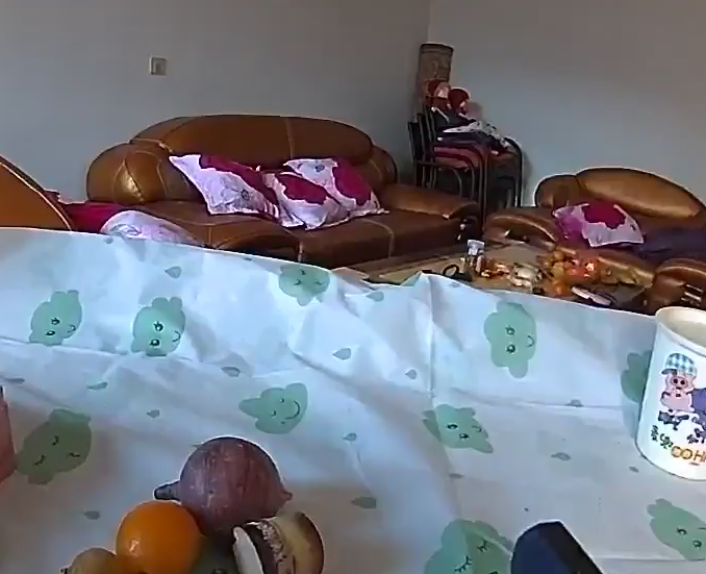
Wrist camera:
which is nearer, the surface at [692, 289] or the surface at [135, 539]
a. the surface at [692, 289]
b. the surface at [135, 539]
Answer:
b
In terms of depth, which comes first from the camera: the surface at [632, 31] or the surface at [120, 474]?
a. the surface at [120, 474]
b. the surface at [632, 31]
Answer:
a
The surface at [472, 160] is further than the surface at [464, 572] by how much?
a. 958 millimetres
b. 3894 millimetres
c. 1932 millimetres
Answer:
b
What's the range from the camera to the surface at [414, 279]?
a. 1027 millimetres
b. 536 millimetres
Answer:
b
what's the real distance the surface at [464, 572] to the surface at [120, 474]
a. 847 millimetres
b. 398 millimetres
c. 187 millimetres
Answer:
c
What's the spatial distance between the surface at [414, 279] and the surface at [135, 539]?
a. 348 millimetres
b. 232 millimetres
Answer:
a
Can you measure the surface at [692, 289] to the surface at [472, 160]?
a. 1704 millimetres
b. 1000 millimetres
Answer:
a
